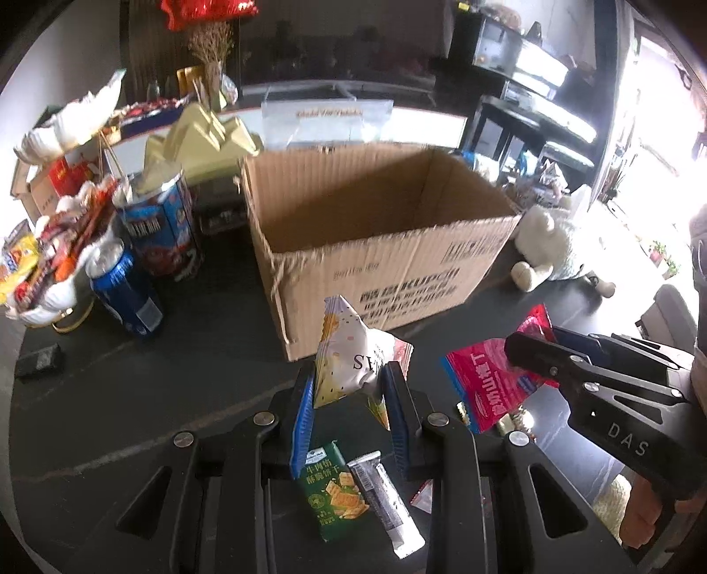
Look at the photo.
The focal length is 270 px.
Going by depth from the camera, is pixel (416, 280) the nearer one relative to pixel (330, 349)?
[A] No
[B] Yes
[A] No
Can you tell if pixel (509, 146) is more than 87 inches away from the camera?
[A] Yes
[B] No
[B] No
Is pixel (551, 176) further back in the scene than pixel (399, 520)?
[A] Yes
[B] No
[A] Yes
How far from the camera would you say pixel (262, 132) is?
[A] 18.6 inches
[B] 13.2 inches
[B] 13.2 inches
